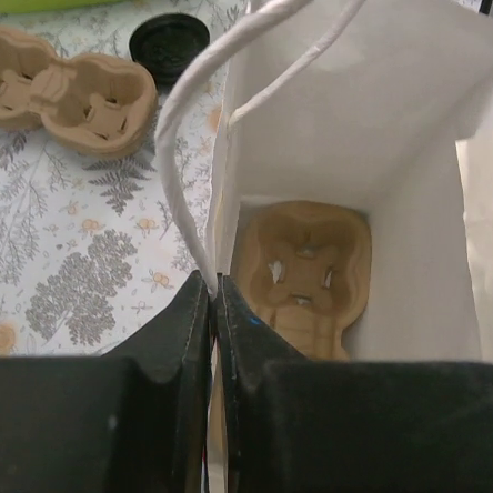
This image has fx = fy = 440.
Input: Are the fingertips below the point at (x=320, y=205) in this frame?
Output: Yes.
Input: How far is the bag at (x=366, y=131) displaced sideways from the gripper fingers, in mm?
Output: From here, 86 millimeters right.
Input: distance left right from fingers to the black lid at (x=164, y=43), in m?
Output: 0.062 meters left, more or less.
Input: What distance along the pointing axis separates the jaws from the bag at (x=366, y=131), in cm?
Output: Approximately 12.0 centimeters.
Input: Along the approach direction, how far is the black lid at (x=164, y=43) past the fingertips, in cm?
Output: It's 41.0 centimeters.
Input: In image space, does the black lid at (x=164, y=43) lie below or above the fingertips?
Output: The black lid at (x=164, y=43) appears above the fingertips in the camera image.
